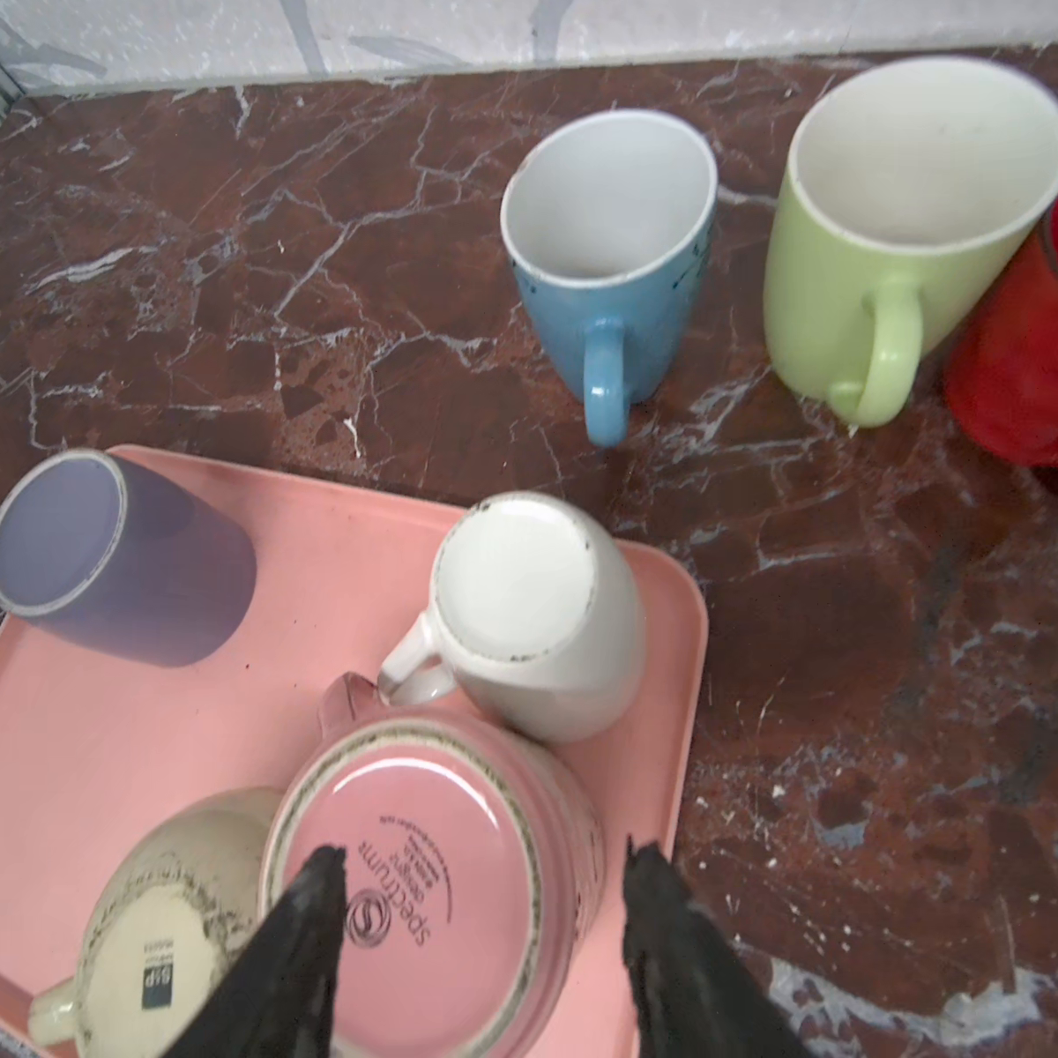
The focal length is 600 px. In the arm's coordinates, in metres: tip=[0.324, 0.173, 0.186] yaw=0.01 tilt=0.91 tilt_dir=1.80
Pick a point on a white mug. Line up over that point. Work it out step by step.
White mug: at (524, 596)
Going straight down, the gripper lands at: (532, 852)
Offset right in the image: about -0.001 m
Offset up in the image: about 0.064 m
Image right, in the arm's axes = (cos(yaw), sin(yaw)) = (cos(0.01), sin(0.01)) = (1.000, 0.010)
Image up, in the arm's axes = (-sin(yaw), cos(yaw)) = (-0.010, 1.000)
Move = offset right * image right + offset up * image up = -0.001 * (1.000, 0.010) + 0.064 * (-0.010, 1.000) = (-0.002, 0.064) m
New position = tip + move = (0.324, 0.173) + (-0.002, 0.064) = (0.322, 0.237) m
Distance to move = sqrt((-0.002)^2 + 0.064^2) = 0.064 m
Lined up before the move (within 0.02 m)? 0.064 >= 0.02, so no
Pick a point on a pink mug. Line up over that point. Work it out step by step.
Pink mug: at (440, 816)
Going straight down, the gripper lands at: (532, 852)
Offset right in the image: about -0.024 m
Offset up in the image: about 0.007 m
Image right, in the arm's axes = (cos(yaw), sin(yaw)) = (cos(0.01), sin(0.01)) = (1.000, 0.010)
Image up, in the arm's axes = (-sin(yaw), cos(yaw)) = (-0.010, 1.000)
Move = offset right * image right + offset up * image up = -0.024 * (1.000, 0.010) + 0.007 * (-0.010, 1.000) = (-0.024, 0.007) m
New position = tip + move = (0.324, 0.173) + (-0.024, 0.007) = (0.300, 0.180) m
Distance to move = sqrt((-0.024)^2 + 0.007^2) = 0.025 m
Lined up before the move (within 0.02 m)? 0.025 >= 0.02, so no
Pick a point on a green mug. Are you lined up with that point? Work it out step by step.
Green mug: at (907, 201)
Going straight down, the gripper lands at: (532, 852)
Offset right in the image: about 0.157 m
Offset up in the image: about 0.222 m
Image right, in the arm's axes = (cos(yaw), sin(yaw)) = (cos(0.01), sin(0.01)) = (1.000, 0.010)
Image up, in the arm's axes = (-sin(yaw), cos(yaw)) = (-0.010, 1.000)
Move = offset right * image right + offset up * image up = 0.157 * (1.000, 0.010) + 0.222 * (-0.010, 1.000) = (0.155, 0.224) m
New position = tip + move = (0.324, 0.173) + (0.155, 0.224) = (0.479, 0.397) m
Distance to move = sqrt(0.155^2 + 0.224^2) = 0.272 m
Lined up (within 0.02 m)? 0.272 >= 0.02, so no
